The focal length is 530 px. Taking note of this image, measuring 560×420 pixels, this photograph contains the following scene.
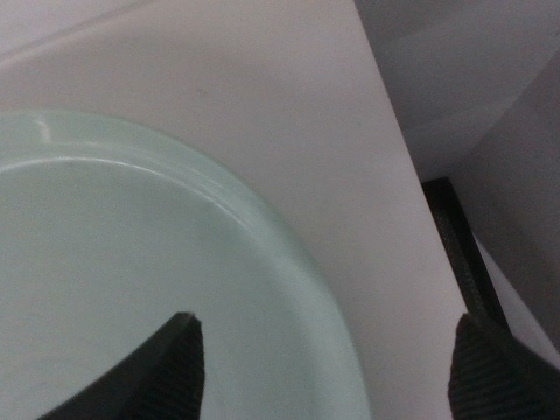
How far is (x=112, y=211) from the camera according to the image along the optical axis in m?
0.170

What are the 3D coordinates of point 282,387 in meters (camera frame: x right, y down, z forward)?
(0.001, 0.052, 0.154)

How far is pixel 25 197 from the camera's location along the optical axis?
0.575 feet

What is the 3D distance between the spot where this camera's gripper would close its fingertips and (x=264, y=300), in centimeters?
4.3

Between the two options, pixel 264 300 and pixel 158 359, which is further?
pixel 264 300

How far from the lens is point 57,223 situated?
6.78 inches

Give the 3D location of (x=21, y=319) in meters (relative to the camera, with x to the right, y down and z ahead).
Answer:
(-0.082, 0.035, 0.169)

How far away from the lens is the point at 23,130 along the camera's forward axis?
0.563ft

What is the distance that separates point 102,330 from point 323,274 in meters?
0.071

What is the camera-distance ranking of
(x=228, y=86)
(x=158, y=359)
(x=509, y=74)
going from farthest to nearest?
(x=509, y=74), (x=228, y=86), (x=158, y=359)

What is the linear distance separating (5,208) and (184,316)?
0.316 ft

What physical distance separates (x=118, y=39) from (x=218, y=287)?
9.0 cm

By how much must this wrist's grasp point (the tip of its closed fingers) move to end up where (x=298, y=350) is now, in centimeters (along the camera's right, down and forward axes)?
(-0.4, 0.9, 3.7)

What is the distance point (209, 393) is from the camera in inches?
6.16

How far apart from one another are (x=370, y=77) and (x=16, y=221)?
0.123 meters

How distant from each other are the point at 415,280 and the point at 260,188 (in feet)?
0.181

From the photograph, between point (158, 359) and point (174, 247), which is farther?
point (174, 247)

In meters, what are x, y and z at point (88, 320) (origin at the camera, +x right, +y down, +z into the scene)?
(-0.060, 0.034, 0.166)

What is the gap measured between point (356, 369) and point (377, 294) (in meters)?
0.022

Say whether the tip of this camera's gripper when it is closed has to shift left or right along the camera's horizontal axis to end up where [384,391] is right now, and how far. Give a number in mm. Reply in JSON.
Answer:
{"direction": "right", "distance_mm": 20}

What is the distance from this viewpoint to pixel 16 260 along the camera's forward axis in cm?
17.2

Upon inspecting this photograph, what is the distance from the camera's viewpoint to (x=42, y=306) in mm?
168

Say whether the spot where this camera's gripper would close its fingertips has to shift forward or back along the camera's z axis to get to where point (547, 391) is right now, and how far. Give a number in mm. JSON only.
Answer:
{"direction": "back", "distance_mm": 37}

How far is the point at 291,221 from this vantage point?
16.3cm

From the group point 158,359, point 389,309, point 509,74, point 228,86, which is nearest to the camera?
point 158,359

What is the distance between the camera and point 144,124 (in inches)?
6.91

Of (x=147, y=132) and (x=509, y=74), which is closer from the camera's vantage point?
(x=147, y=132)
